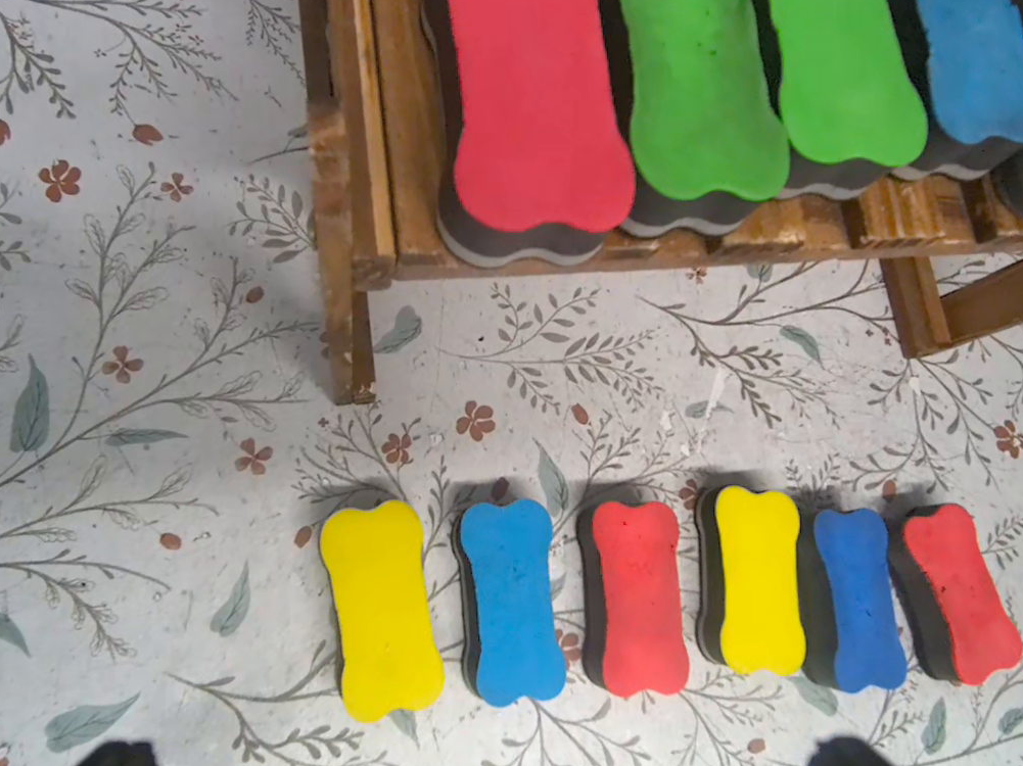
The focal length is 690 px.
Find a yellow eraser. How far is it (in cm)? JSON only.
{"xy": [373, 541], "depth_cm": 26.0}
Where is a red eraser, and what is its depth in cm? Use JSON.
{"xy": [544, 166], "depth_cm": 13.5}
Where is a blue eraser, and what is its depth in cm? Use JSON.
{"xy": [516, 660], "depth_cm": 26.1}
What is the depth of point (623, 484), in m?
0.304
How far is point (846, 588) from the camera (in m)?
0.290
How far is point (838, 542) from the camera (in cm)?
29.4
